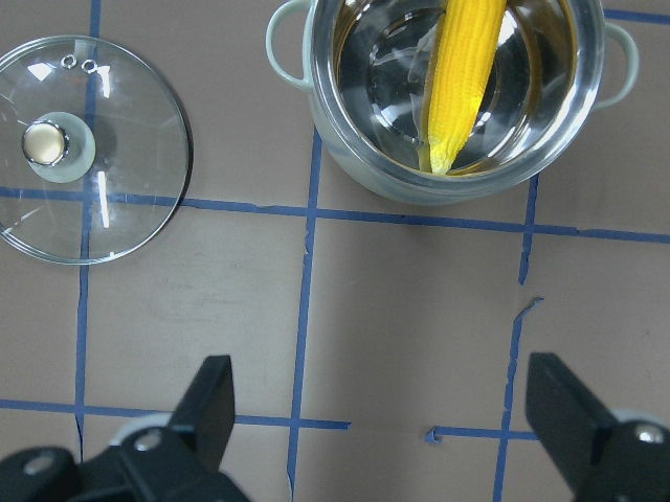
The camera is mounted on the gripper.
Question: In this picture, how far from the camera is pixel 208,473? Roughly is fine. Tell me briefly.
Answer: Seen from the camera, pixel 208,473 lies at a depth of 8 cm.

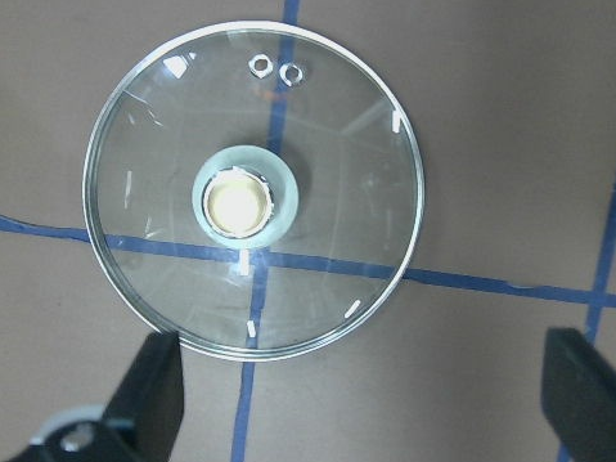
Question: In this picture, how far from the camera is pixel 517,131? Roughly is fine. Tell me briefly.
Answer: Seen from the camera, pixel 517,131 lies at a depth of 40 cm.

